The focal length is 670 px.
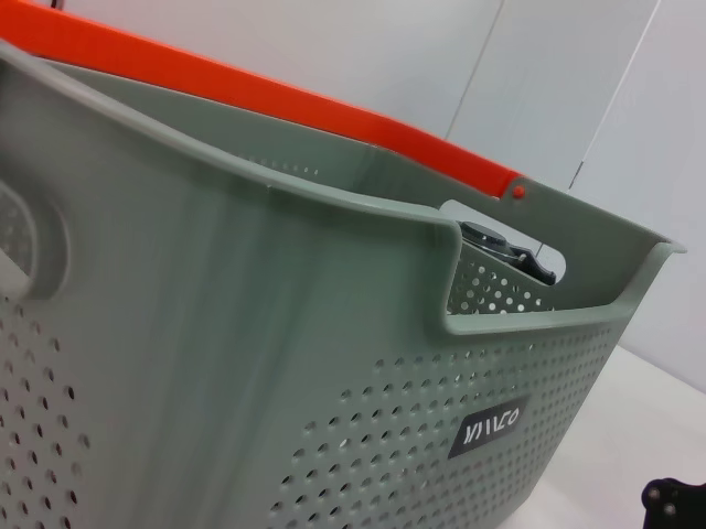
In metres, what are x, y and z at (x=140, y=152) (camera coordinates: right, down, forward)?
(-0.049, -0.028, 0.161)

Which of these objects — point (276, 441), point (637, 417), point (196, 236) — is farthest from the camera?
point (637, 417)

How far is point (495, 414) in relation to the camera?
0.289 metres

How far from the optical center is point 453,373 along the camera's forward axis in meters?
0.243

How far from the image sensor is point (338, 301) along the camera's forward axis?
0.179 metres

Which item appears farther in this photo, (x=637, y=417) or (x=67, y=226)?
(x=637, y=417)

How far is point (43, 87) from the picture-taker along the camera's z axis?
17.7 centimetres

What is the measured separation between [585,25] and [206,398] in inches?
28.77

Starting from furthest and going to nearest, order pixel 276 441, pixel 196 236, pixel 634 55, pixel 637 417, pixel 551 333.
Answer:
pixel 634 55 > pixel 637 417 > pixel 551 333 > pixel 276 441 > pixel 196 236

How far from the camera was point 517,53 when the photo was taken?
688 mm

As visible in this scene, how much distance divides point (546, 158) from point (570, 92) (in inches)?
3.33

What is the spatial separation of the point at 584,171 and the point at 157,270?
35.02 inches

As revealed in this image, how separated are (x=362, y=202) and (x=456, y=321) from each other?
7.6 cm

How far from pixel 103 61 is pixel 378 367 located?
245 mm

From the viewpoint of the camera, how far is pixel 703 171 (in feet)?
2.817

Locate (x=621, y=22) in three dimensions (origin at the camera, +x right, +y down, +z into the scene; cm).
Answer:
(33.5, -30.0, 82.6)

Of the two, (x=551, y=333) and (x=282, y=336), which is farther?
(x=551, y=333)

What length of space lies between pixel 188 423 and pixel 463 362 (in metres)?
0.108

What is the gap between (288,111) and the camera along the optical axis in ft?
1.504

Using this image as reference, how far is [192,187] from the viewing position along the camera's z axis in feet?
0.514

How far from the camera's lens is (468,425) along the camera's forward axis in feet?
0.898

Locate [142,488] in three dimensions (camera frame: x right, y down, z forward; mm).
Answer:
(-56, 61, 186)

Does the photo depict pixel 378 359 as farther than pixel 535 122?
No
